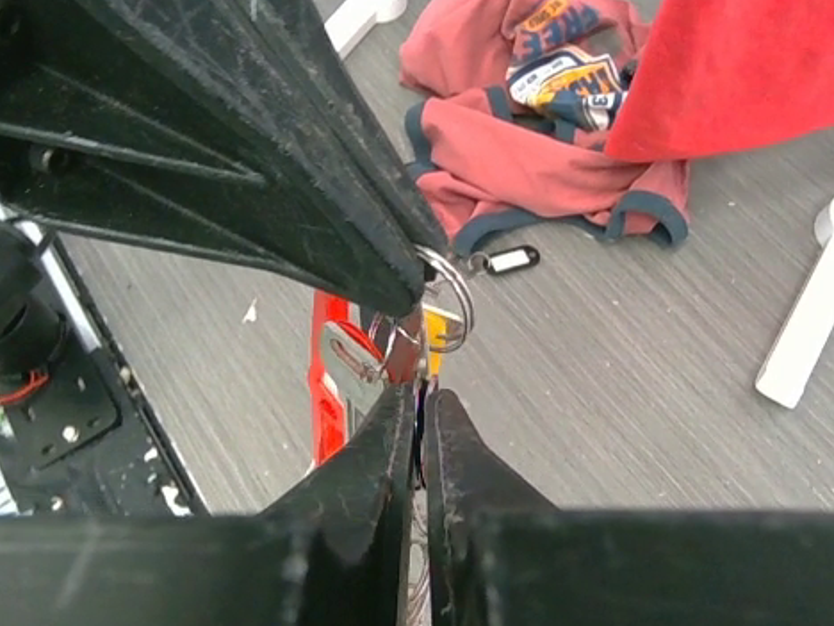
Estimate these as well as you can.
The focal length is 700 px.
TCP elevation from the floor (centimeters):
35.6
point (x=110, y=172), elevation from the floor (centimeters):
39.2
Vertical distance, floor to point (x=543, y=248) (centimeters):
0.0
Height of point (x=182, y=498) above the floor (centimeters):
0.0
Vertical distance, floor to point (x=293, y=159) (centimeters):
41.2
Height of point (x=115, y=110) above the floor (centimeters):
41.0
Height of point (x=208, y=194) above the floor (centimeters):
39.4
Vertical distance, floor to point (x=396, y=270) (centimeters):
39.0
